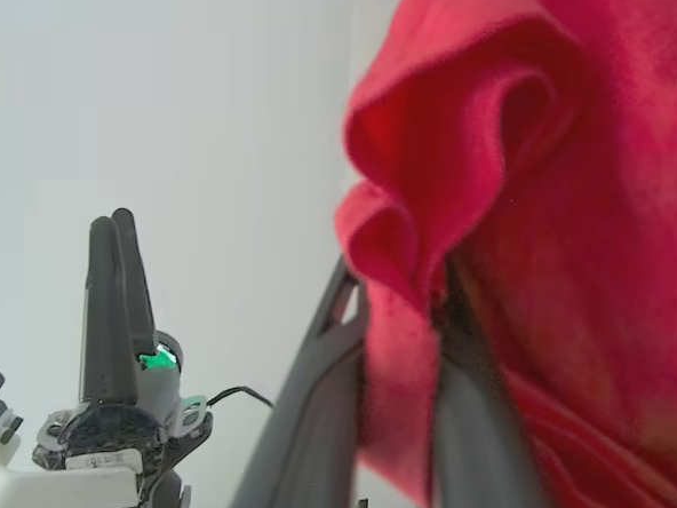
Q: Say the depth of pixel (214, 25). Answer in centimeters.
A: 74.3
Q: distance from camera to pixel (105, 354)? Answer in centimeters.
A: 27.3
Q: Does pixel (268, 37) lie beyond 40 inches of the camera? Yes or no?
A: No
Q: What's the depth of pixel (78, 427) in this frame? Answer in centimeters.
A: 27.3
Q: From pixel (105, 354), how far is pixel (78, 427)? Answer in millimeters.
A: 36
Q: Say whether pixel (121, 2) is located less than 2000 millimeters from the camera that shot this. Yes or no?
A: Yes
